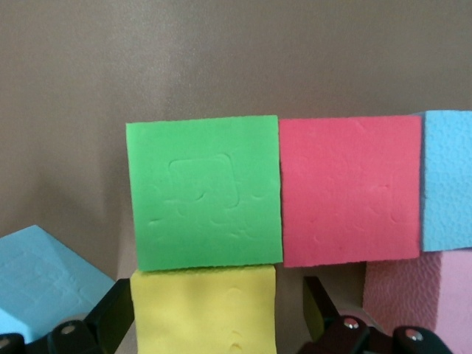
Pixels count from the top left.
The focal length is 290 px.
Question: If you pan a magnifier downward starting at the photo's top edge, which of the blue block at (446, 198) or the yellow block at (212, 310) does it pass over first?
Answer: the blue block

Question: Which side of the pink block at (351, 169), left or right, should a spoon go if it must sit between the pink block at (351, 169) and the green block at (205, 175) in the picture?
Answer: left

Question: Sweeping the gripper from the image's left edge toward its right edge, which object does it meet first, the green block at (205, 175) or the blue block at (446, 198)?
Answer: the green block

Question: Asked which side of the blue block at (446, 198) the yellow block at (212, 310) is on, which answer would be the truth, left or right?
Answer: left

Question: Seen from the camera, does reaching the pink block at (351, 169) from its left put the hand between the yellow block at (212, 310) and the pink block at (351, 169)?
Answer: yes

